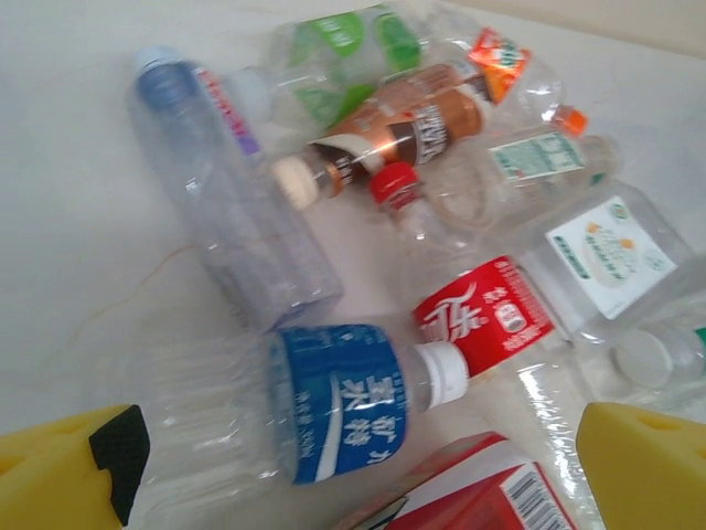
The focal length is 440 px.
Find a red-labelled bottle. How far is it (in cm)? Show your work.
Position in the image: (485, 315)
Endpoints: (467, 361), (543, 306)
Apparent size = √((543 - 467)² + (361 - 306)²) = 94 px
Real size ≈ 4.9 cm
Depth = focal length · real size / apparent size = 440 · 4.9 / 94 = 22.9 cm
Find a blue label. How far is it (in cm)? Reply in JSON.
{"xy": [337, 398], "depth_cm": 16.6}
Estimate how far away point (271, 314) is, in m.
0.20
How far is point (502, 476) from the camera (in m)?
0.17
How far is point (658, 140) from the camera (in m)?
0.45
